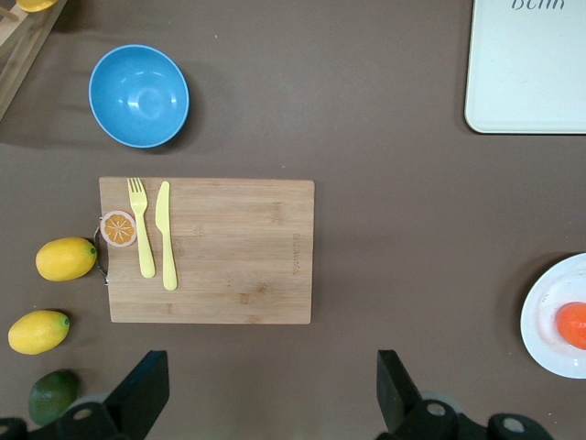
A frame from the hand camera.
Question: How far is pixel column 480, row 115 to pixel column 517, row 231?
a) 0.042 m b) 0.443 m c) 0.201 m d) 0.092 m
Answer: c) 0.201 m

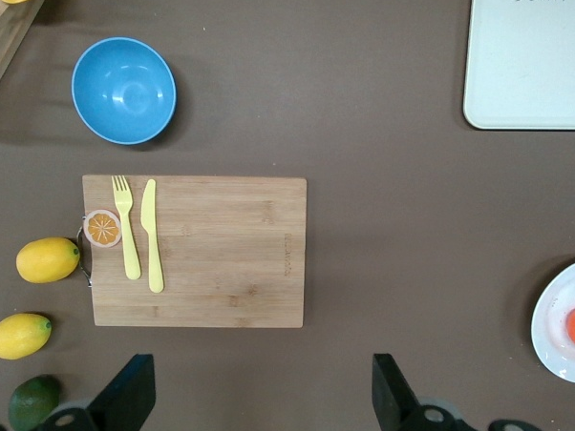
Question: How far is pixel column 98, row 338 to pixel column 77, row 343?
a) 0.022 m b) 0.008 m c) 0.014 m d) 0.037 m
Answer: d) 0.037 m

